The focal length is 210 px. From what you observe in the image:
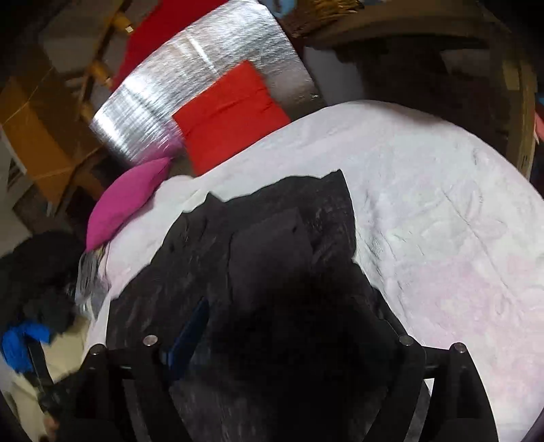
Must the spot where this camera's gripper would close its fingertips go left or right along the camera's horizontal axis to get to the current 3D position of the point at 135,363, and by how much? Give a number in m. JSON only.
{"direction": "left", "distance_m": 0.051}

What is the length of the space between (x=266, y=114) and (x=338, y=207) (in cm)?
54.2

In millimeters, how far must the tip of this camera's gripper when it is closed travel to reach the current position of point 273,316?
39

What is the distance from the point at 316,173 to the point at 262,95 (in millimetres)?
488

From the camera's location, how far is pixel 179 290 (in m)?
0.254

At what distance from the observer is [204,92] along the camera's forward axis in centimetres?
61.4

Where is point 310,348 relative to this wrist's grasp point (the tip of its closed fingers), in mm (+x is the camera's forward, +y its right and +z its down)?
(0, 23, 39)

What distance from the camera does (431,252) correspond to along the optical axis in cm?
14.3

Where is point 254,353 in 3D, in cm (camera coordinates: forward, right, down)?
(14.6, -1.6, 8.9)

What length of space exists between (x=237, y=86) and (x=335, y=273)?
2.397 feet

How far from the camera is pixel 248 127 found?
59.1 cm

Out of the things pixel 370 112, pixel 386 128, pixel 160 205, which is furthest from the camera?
pixel 160 205

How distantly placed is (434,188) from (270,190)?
205 mm

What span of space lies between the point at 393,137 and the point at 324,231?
21.6cm

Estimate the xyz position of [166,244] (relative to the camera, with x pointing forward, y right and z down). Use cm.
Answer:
(35.9, -20.6, 1.0)

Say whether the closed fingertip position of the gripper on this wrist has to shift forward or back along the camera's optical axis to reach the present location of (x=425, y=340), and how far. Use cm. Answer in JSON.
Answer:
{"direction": "back", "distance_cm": 2.1}

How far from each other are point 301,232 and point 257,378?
0.131 metres

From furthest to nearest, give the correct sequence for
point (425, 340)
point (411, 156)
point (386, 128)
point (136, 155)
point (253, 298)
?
point (136, 155)
point (386, 128)
point (411, 156)
point (253, 298)
point (425, 340)

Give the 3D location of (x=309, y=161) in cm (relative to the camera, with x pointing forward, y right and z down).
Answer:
(32.5, 5.7, -12.9)

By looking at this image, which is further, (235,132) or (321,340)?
(235,132)

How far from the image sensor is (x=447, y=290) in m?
0.118

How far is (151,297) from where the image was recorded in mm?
283

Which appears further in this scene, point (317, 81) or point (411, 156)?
point (317, 81)

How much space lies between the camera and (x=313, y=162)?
318mm

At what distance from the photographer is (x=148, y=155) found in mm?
804

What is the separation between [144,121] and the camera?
2.255ft

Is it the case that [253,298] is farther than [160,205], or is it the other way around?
[160,205]
